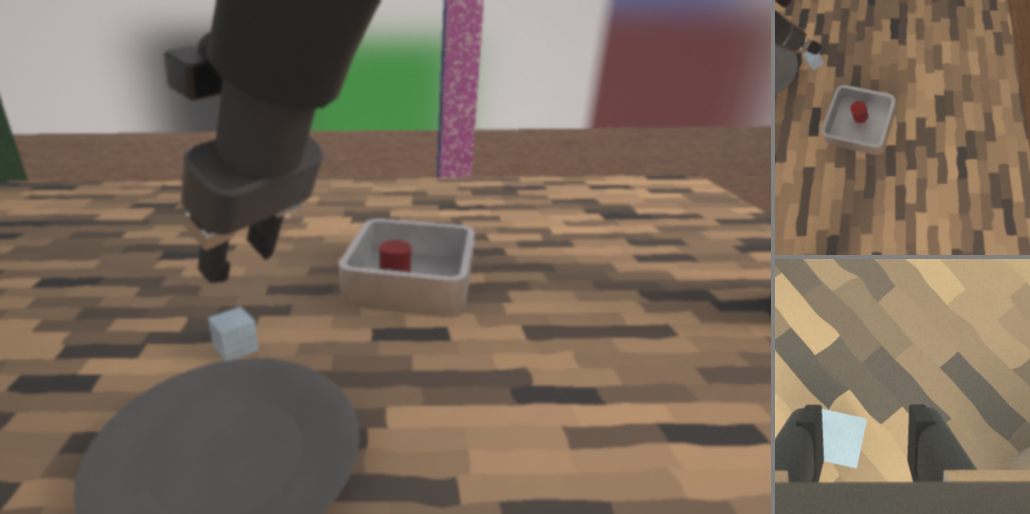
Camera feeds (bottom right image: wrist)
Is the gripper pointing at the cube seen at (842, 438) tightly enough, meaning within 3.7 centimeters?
Yes
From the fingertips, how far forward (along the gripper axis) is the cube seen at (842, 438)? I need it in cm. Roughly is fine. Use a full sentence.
The cube seen at (842, 438) lies ahead of the gripper tips, along the gripper axis, by 5 centimeters.
